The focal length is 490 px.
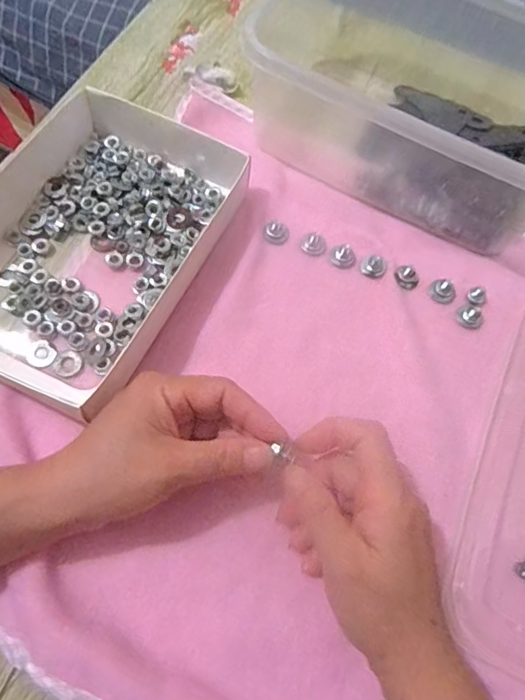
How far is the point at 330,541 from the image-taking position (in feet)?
0.740

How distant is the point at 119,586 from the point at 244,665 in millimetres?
76

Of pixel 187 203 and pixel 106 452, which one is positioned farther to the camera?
pixel 187 203

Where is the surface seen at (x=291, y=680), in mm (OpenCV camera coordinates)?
(15, 169, 251)

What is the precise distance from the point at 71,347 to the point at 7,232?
4.00 inches

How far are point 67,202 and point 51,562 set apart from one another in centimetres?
23.7

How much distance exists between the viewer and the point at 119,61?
0.422 metres

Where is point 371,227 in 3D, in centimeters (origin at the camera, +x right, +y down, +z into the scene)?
(8.1, -9.1, 36.4)

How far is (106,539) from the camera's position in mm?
265

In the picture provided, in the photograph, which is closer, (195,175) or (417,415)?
(417,415)

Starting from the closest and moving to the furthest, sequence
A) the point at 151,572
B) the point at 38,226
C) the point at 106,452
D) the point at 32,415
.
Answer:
the point at 106,452, the point at 151,572, the point at 32,415, the point at 38,226

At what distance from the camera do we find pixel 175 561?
26.8 centimetres

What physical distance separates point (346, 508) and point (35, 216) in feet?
0.944

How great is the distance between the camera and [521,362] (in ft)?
1.064

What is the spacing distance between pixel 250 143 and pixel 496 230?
0.647ft

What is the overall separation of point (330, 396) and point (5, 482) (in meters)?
0.186

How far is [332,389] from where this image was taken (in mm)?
315

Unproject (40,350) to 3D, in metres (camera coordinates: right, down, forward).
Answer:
(-0.141, 0.000, 0.312)

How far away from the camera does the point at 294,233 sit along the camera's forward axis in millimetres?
357

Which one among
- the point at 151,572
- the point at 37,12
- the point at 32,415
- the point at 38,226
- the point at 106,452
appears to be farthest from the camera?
the point at 37,12

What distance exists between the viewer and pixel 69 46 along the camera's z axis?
0.577 meters

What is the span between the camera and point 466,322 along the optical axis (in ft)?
1.107

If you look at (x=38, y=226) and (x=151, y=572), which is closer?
(x=151, y=572)
